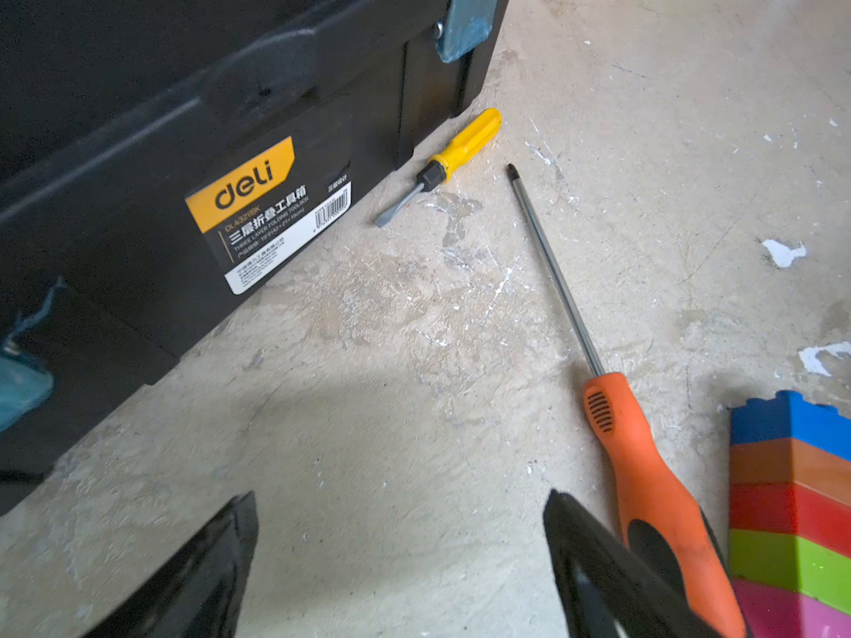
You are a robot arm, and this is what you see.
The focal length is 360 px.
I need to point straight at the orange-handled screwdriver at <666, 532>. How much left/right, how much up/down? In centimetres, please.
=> right 10.4 centimeters / down 4.9 centimeters
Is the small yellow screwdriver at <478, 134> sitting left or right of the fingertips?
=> right
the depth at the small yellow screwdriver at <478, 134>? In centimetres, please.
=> 24.9 centimeters
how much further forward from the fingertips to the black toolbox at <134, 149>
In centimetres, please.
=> 4.4 centimeters
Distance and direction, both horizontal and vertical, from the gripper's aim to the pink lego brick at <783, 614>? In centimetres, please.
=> right 14.5 centimeters / down 7.1 centimeters
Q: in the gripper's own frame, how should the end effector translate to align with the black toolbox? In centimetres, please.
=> left 7.4 centimeters / up 8.1 centimeters
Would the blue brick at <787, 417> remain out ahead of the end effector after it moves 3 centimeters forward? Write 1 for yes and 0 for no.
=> 1
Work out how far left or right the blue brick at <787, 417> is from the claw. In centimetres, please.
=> right 17.5 centimeters
